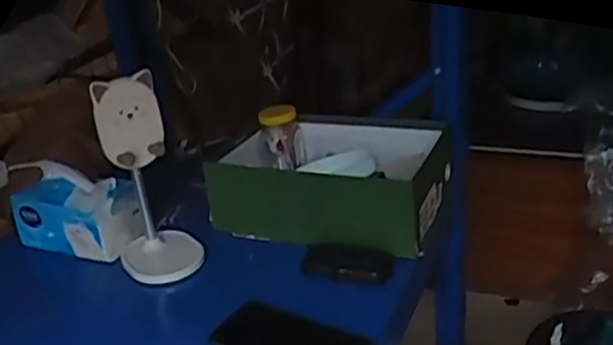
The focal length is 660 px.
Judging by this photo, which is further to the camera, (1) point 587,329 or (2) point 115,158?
(1) point 587,329

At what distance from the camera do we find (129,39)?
4.387 feet

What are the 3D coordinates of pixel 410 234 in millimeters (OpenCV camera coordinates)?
(127, 76, 797)

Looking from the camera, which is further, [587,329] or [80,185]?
[587,329]

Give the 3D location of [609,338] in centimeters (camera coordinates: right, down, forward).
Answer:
(53.2, 29.1, 115.0)

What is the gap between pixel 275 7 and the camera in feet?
6.763

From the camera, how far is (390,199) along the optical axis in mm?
766

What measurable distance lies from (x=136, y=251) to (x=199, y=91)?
697 mm

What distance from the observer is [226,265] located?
87.1cm

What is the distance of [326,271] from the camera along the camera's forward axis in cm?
78.8

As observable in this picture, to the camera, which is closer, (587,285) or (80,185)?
(80,185)

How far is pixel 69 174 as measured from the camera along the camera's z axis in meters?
0.881

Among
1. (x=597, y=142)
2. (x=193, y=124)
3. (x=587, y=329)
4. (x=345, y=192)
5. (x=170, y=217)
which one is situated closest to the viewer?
(x=345, y=192)

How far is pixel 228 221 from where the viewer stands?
3.084ft

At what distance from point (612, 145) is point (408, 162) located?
50.1 cm

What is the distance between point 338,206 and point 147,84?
281mm

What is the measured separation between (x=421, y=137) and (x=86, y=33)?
0.873 meters

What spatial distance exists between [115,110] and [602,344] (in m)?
0.925

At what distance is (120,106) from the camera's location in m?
0.801

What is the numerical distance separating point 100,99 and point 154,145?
8.6cm

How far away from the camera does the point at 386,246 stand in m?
0.806

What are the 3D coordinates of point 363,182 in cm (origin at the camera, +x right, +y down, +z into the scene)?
(6.7, 1.2, 76.9)

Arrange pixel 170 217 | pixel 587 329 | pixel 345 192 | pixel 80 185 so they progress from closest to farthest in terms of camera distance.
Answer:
pixel 345 192, pixel 80 185, pixel 170 217, pixel 587 329
